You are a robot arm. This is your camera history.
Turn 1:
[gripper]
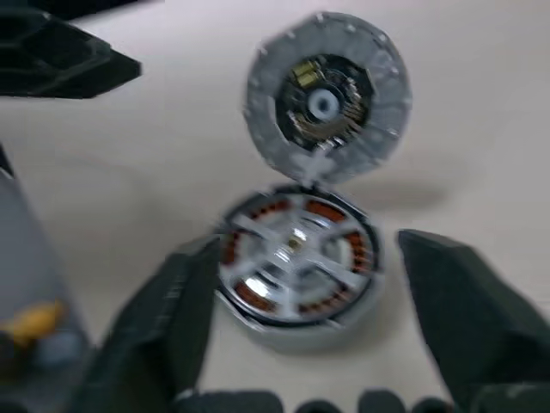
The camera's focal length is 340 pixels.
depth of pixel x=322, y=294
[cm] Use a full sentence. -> The camera is separated from pixel x=322, y=294 by 17.1 cm.
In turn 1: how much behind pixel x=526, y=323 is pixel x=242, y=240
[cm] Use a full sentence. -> Behind pixel x=526, y=323, at a greater camera distance, sits pixel x=242, y=240, by 13.1 cm.
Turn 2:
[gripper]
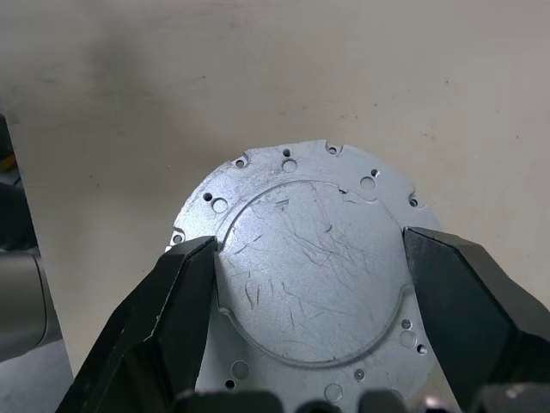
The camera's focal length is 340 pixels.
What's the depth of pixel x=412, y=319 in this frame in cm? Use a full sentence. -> The camera sees pixel x=412, y=319 at a depth of 9.4 cm.
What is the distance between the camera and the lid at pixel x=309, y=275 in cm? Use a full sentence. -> The estimated depth of the lid at pixel x=309, y=275 from the camera is 9.6 cm.
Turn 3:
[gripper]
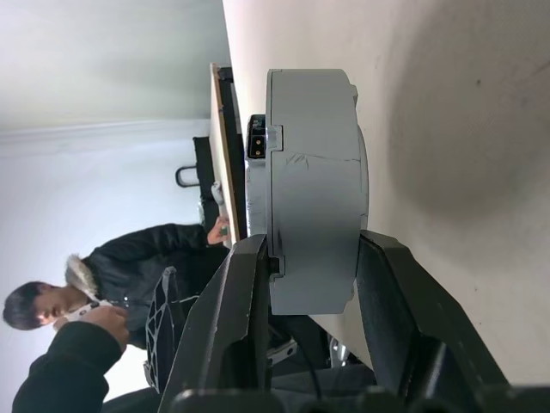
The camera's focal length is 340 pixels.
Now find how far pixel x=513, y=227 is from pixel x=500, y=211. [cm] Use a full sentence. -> In the real scene, pixel x=500, y=211 and pixel x=513, y=227 are separated by 0.6 cm, point to point.
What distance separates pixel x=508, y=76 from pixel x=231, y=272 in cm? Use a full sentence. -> The straight-line distance between pixel x=508, y=76 and pixel x=231, y=272 is 9.7 cm.
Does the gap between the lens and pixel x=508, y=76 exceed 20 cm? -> No.
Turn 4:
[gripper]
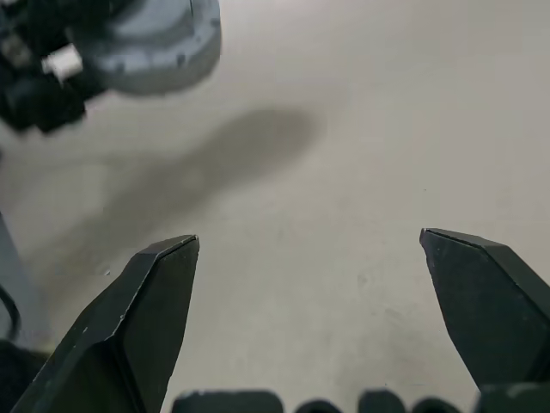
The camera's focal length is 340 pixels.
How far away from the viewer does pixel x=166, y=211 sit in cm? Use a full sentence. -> From the viewpoint of this photo, pixel x=166, y=211 is 25.9 cm away.
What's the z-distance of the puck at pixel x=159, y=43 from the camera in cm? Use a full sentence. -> The range from the camera to the puck at pixel x=159, y=43 is 19.1 cm.
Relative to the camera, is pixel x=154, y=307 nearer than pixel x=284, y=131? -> Yes.
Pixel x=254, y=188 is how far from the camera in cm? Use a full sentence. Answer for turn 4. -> From the lens, pixel x=254, y=188 is about 25.2 cm away.
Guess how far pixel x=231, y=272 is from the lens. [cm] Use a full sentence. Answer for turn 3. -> The distance from the camera to pixel x=231, y=272 is 7.5 cm.
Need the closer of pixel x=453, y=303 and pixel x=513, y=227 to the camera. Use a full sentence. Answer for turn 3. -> Between pixel x=453, y=303 and pixel x=513, y=227, the one more in the foreground is pixel x=453, y=303.
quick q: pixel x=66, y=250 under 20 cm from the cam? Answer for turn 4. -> No.
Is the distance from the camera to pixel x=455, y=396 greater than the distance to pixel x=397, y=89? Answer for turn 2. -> No.
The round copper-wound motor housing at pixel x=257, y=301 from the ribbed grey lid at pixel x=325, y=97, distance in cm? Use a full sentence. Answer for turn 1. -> As the crow flies, the round copper-wound motor housing at pixel x=257, y=301 to the ribbed grey lid at pixel x=325, y=97 is 11.5 cm.
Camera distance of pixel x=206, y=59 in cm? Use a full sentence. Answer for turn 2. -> The z-distance from the camera to pixel x=206, y=59 is 14.7 cm.
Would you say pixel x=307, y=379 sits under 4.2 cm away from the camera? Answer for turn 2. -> No.
